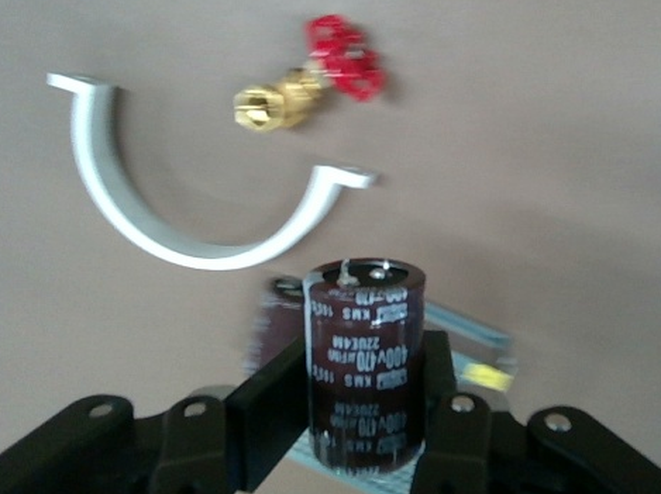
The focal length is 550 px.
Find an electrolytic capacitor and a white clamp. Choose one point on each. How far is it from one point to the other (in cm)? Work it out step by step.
Electrolytic capacitor: at (364, 362), depth ≈ 12.6 cm
White clamp: at (143, 225), depth ≈ 34.2 cm
Difference in the image plane ≈ 15.4 cm
Depth difference = 34.2 − 12.6 = 21.6 cm
Straight-line distance = √(difference in the image plane² + depth difference²) = √(15.4² + 21.6²) = 26.5 cm
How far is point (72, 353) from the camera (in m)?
0.386
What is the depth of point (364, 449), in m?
0.129
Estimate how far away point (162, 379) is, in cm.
37.9
